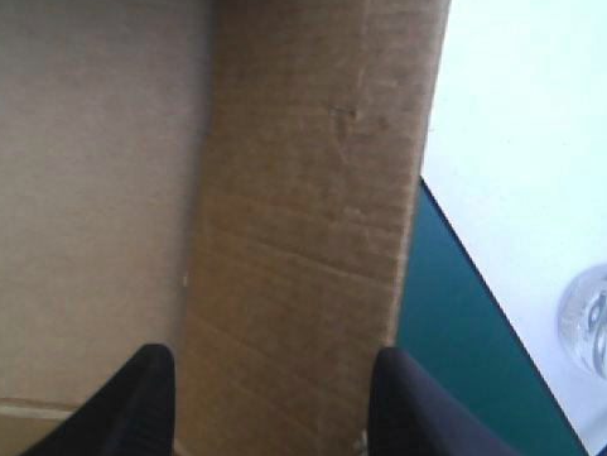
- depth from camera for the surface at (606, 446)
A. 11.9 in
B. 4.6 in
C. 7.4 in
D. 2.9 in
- A. 11.9 in
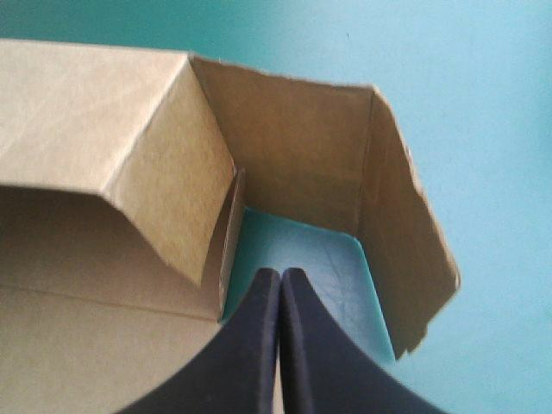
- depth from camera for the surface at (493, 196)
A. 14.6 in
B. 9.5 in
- A. 14.6 in
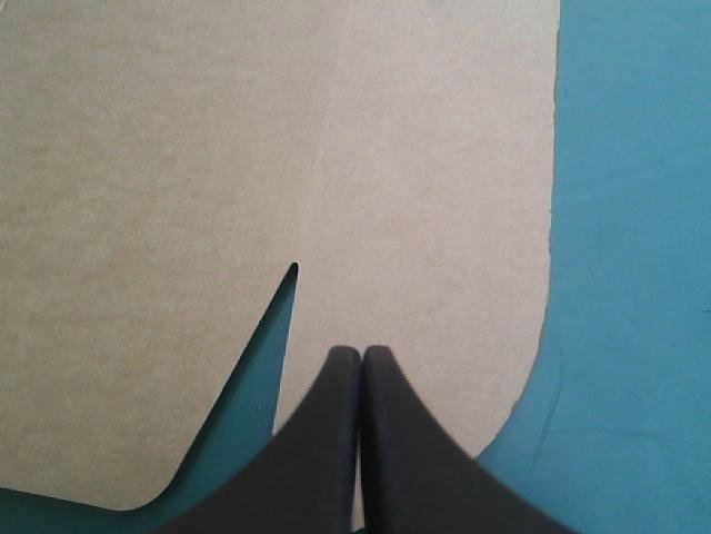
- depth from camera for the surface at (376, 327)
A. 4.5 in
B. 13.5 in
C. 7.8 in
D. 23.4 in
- C. 7.8 in
